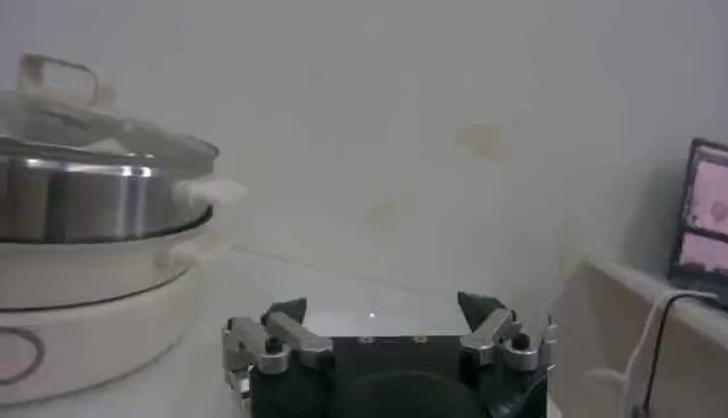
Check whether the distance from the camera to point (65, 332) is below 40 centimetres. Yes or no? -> Yes
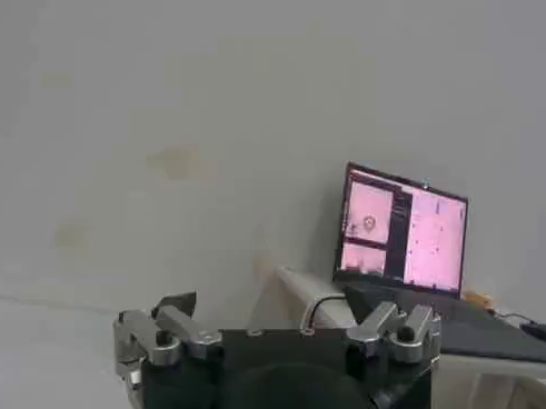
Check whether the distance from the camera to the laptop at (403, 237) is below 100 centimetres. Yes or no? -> Yes
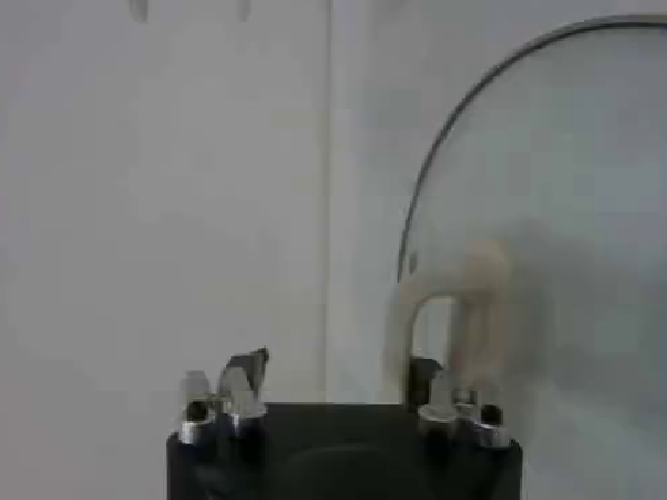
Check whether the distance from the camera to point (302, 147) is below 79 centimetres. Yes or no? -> Yes
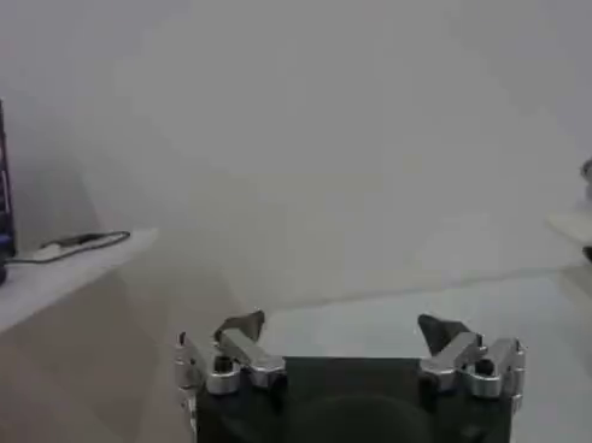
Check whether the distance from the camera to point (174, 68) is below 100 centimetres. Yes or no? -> Yes
